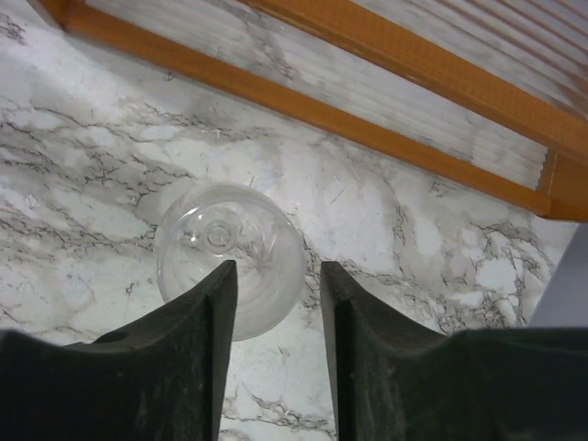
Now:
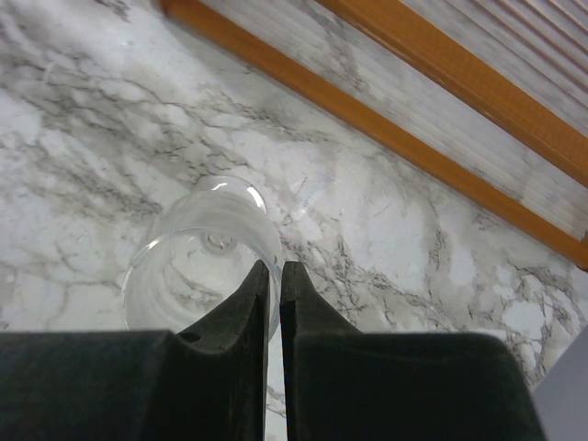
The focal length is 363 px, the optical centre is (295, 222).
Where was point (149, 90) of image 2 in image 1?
[65, 114]
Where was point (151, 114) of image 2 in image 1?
[72, 140]
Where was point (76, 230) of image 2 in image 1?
[14, 278]
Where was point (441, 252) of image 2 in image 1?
[404, 226]
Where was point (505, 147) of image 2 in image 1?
[447, 111]
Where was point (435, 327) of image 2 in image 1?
[413, 302]
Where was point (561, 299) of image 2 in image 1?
[528, 249]
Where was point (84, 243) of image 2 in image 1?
[26, 291]
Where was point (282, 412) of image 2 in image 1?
[280, 422]
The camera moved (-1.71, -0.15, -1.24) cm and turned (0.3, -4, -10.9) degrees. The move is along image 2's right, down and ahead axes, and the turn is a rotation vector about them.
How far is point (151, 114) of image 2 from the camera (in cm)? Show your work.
Match in image 1: (72, 140)
Lens distortion: small
Without the rotation = (72, 140) rotated by (-0.3, 4, 10.9) degrees = (124, 108)
Parallax in x = 124 - 151 = -27 px
Pixels from centre = 124 - 295 = -171 px
Depth = (focal length · move right - pixels from centre · move ahead) / parallax = (363 · (-1.71) - (-171) · (-1.24)) / (-27) = (-620.73 - 212.04) / (-27) = -832.77 / (-27) = 30.8 cm
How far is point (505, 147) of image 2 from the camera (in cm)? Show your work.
Match in image 1: (447, 111)
Lens distortion: small
Without the rotation = (447, 111) rotated by (-0.3, 4, 10.9) degrees = (496, 143)
Parallax in x = 496 - 505 = -9 px, too small to triangulate
Depth by eye ≈ 36.4 cm
